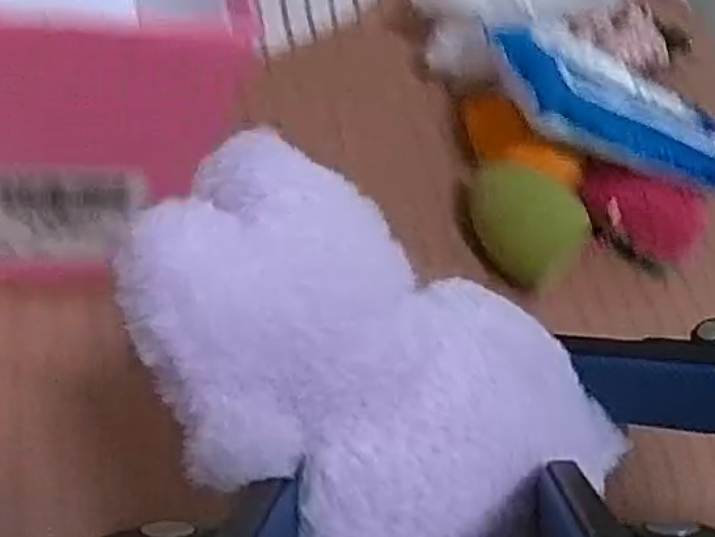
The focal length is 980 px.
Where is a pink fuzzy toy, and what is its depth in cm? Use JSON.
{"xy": [650, 224], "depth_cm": 38.8}
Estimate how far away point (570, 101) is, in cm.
35.4
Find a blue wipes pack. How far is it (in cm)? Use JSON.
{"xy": [623, 113], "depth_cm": 36.6}
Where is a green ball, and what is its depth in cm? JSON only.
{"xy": [525, 224], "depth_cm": 35.3}
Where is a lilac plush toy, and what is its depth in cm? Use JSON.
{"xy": [348, 368], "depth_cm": 14.9}
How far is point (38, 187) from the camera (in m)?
0.252
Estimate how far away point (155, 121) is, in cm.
24.5
